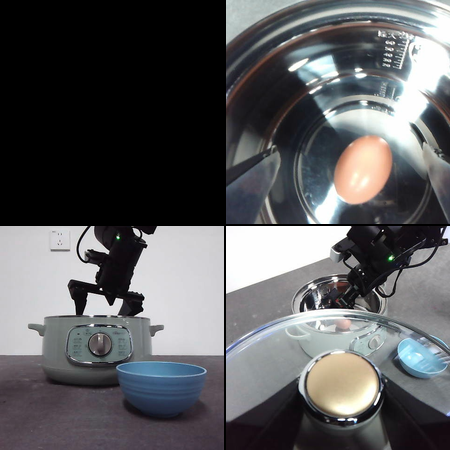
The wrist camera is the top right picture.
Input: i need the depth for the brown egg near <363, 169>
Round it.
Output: It's 6 in away.
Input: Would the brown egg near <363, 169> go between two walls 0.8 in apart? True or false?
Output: false
